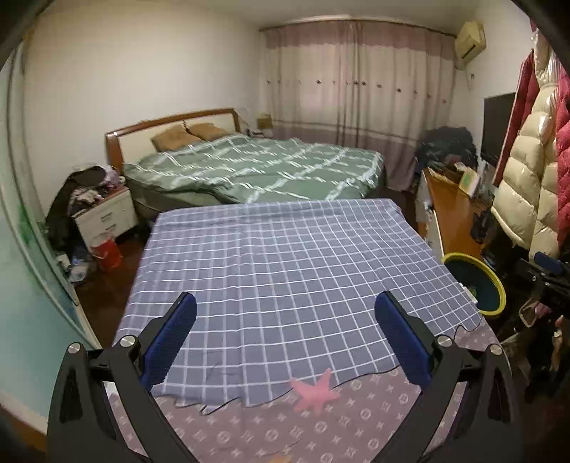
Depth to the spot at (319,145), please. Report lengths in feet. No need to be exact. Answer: 7 ft.
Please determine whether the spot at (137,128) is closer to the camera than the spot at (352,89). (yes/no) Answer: Yes.
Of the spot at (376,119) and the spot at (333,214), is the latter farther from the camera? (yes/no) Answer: No.
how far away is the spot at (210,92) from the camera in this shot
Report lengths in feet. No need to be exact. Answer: 8 ft.
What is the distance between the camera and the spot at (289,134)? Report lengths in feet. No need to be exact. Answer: 11 ft.
